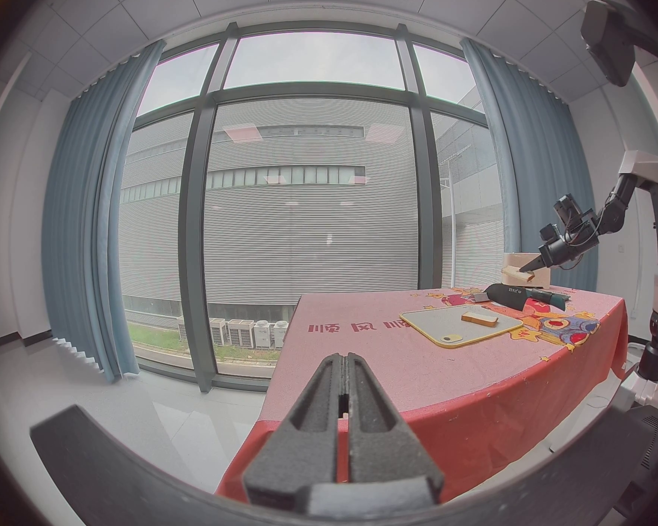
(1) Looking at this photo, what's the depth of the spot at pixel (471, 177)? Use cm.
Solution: Roughly 115.5 cm
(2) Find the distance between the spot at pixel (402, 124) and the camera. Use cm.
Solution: Roughly 113.2 cm
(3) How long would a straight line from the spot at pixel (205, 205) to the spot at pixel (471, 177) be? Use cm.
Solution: Roughly 188.8 cm
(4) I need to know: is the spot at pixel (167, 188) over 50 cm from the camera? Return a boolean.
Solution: True
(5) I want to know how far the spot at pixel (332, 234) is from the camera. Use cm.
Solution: Roughly 117.6 cm
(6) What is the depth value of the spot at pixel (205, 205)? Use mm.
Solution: Roughly 1133 mm
